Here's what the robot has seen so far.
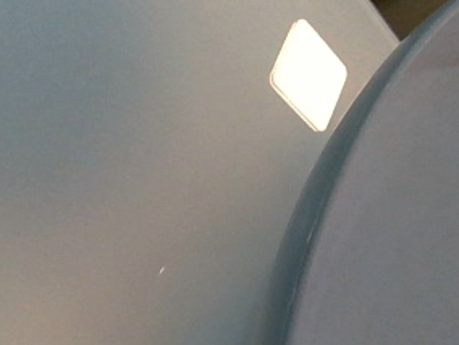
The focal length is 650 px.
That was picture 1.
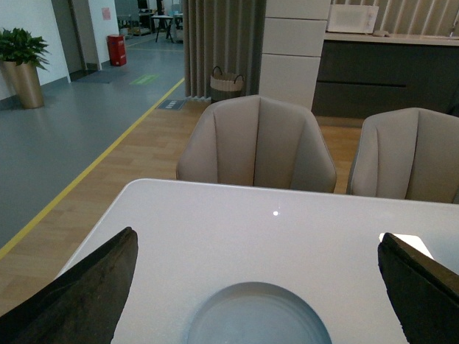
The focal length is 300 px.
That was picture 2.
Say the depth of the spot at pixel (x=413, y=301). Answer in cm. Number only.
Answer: 8.0
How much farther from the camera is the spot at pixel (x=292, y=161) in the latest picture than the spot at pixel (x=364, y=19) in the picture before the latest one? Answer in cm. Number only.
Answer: 28.6
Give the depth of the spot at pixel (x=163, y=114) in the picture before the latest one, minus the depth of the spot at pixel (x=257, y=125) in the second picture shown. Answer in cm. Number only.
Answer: -44.9
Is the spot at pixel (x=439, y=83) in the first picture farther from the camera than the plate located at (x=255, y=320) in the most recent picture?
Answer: no
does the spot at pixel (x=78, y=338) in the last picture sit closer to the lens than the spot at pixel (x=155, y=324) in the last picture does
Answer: yes
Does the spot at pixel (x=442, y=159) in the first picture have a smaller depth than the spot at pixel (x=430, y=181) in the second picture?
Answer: yes
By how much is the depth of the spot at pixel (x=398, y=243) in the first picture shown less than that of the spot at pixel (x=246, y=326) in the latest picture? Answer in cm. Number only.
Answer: 30.7
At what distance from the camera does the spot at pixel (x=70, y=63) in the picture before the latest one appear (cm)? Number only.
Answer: 40.8
